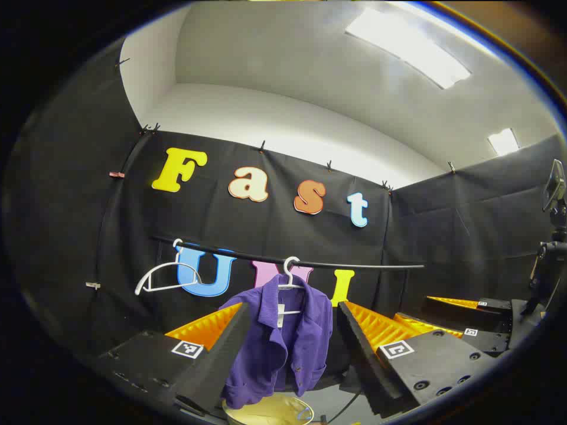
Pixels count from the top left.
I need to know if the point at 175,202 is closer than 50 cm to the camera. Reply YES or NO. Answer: NO
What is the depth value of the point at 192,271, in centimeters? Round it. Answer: 80 cm
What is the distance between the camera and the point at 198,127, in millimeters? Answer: 1616 mm
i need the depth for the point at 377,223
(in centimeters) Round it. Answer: 122 cm
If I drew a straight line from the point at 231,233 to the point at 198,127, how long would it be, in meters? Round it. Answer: 1.44 m
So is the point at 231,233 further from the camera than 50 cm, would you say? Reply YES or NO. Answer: YES
